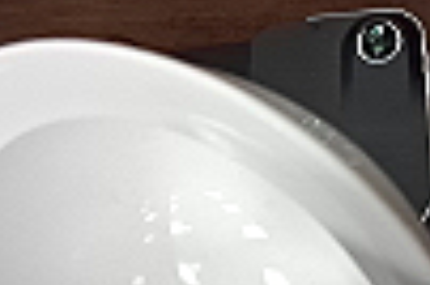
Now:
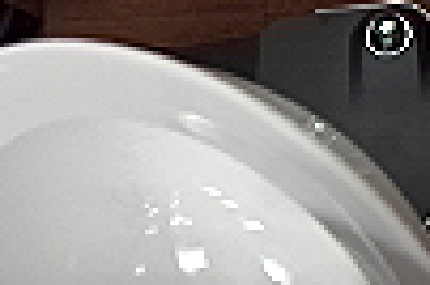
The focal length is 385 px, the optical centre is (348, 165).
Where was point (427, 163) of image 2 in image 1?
[418, 168]
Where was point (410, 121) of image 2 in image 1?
[401, 125]
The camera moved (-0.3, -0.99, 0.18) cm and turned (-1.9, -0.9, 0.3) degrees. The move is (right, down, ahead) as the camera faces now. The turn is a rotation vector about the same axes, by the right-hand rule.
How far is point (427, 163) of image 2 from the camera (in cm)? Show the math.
Match in image 1: (418, 168)
Lens distortion: small
Corrected for the turn = (418, 168) rotated by (1.9, 0.9, -0.3) degrees = (424, 155)
Disparity in y = 155 - 163 = -8 px, too small to triangulate
Depth by eye ≈ 43.5 cm
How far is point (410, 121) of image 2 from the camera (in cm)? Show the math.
Match in image 1: (401, 125)
Lens distortion: small
Corrected for the turn = (401, 125) rotated by (1.9, 0.9, -0.3) degrees = (407, 112)
Disparity in y = 112 - 121 = -9 px, too small to triangulate
Depth by eye ≈ 44.4 cm
